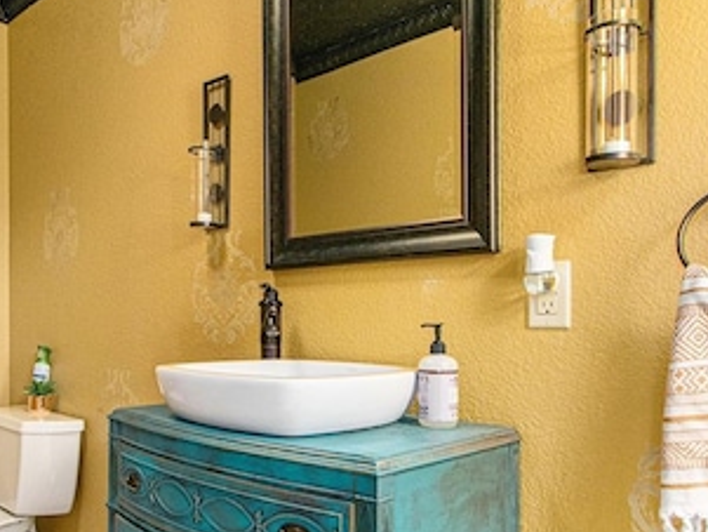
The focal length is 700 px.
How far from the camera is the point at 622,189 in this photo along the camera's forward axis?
1.28 metres

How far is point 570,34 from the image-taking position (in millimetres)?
1342

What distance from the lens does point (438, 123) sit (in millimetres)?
1492

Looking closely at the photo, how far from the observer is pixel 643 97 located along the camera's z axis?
49.4 inches

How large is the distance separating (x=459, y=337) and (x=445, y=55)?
1.85 feet

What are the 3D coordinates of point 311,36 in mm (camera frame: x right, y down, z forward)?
(-113, -541, 1715)

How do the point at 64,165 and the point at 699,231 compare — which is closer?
the point at 699,231

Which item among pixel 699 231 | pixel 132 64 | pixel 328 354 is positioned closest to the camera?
pixel 699 231

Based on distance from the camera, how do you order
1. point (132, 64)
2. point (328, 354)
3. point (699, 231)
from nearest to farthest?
point (699, 231) < point (328, 354) < point (132, 64)

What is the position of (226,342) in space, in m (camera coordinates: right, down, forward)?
(-0.35, 0.21, 1.86)

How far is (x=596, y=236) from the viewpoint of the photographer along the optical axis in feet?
4.22

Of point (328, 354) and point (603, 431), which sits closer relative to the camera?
point (603, 431)

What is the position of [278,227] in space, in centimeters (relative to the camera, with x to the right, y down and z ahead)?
(-19, -9, 173)

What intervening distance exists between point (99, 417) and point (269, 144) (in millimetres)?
1153

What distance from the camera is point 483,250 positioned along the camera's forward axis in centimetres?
139

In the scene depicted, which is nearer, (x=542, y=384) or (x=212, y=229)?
(x=542, y=384)

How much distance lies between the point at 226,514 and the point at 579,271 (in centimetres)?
73

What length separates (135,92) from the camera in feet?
7.23

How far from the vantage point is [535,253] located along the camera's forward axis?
129 cm

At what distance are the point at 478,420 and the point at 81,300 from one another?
156 cm

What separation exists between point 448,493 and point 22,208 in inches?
89.0

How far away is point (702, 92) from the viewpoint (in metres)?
1.22

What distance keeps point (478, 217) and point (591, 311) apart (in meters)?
0.27
